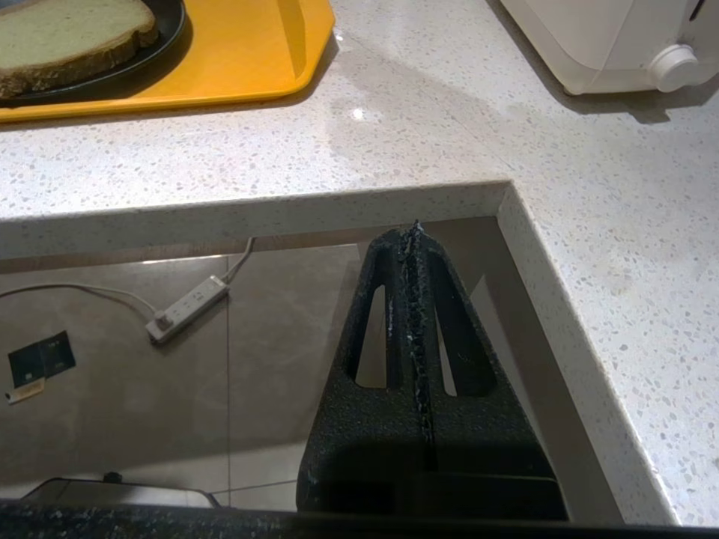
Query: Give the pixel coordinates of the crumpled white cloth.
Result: I don't see the crumpled white cloth anywhere in the frame.
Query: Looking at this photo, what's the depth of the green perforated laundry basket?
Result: I can't tell, because I don't see any green perforated laundry basket.
Query: Point to a power strip, then give the depth in inches.
Result: (x=186, y=307), 46.6 in
